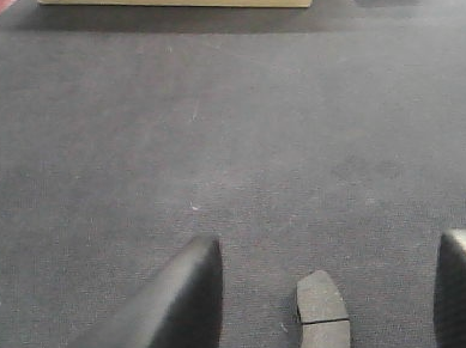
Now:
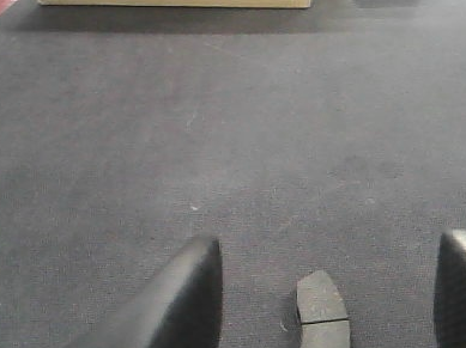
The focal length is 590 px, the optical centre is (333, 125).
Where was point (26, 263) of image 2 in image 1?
[26, 263]
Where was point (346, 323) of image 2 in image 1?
[347, 323]
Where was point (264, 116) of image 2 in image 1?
[264, 116]
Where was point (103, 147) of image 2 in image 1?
[103, 147]
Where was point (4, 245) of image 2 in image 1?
[3, 245]
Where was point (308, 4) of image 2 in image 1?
[309, 3]
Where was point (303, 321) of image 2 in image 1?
[304, 321]
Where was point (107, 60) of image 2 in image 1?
[107, 59]
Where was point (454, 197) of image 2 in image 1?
[455, 197]
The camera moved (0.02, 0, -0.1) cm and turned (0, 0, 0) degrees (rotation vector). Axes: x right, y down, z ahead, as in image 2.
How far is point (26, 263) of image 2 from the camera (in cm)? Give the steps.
In image 1: (26, 263)
Lens distortion: small
Without the rotation = (26, 263) rotated by (0, 0, 0) degrees = (26, 263)
Disparity in x = 26 − 26 = 0 px, too small to triangulate
Depth ≈ 46.1 cm
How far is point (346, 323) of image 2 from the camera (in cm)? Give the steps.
In image 1: (347, 323)
Lens distortion: small
Without the rotation = (347, 323) rotated by (0, 0, 0) degrees = (347, 323)
Disparity in x = 347 − 346 = 1 px, too small to triangulate
Depth ≈ 39.8 cm
